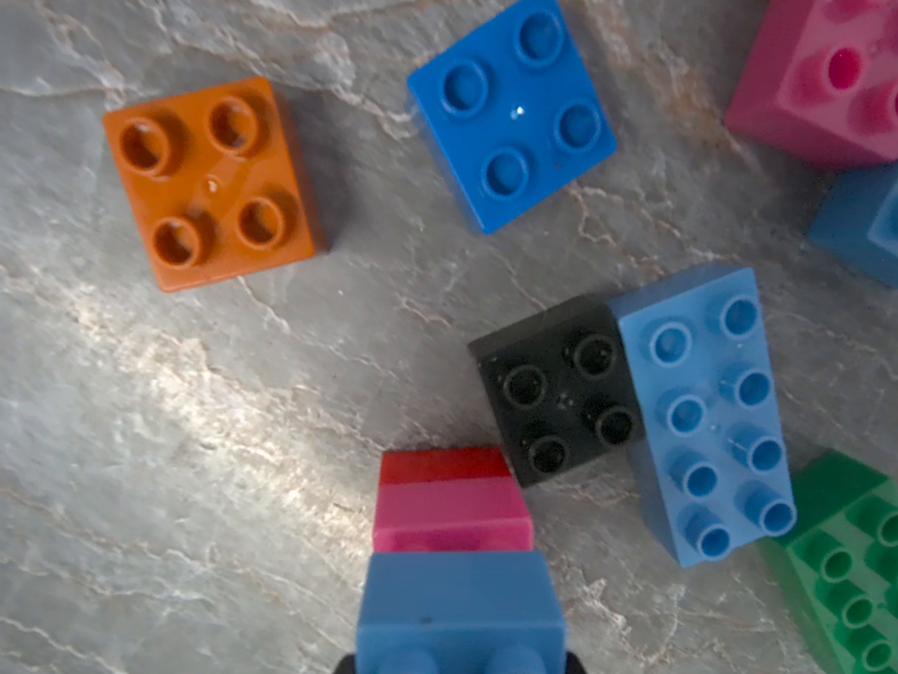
**Question:** From the camera's view, a person staring at the orange square located at (x=204, y=148) hears 'look at the black square located at (x=551, y=365)'. Which way do they turn, left or right?
(1) left
(2) right
**Answer:** (2)

**Question:** To stop the orange square located at (x=204, y=148) from being pushed sideways into the dark blue square lego brick located at (x=511, y=110), which side of the orange square located at (x=204, y=148) should a stopper go on, right or left, as the camera sees it?
(1) right
(2) left
**Answer:** (1)

